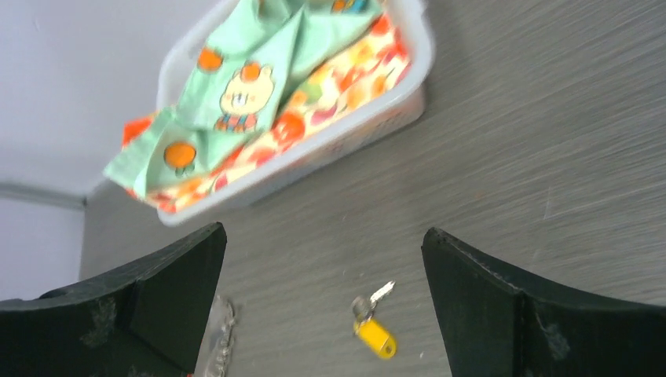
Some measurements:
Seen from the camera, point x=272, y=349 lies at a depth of 388 mm.
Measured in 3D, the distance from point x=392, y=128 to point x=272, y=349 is 280 mm.
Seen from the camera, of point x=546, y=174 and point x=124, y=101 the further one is point x=124, y=101.
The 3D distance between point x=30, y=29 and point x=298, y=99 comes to 352 mm.
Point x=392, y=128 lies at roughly 345 mm from the camera.
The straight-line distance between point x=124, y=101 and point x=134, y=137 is 192 mm.
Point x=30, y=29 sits 419 mm from the camera.
